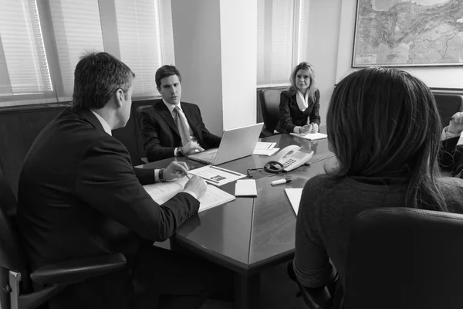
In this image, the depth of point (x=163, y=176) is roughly 1.71 meters.
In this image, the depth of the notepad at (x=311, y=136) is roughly 2.63 meters.
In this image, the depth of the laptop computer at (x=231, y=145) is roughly 1.97 meters.
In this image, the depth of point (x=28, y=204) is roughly 1.26 meters.
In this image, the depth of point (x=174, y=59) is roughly 3.37 meters.
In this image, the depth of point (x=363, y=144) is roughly 1.02 meters.
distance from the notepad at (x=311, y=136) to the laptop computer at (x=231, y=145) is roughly 0.88 meters
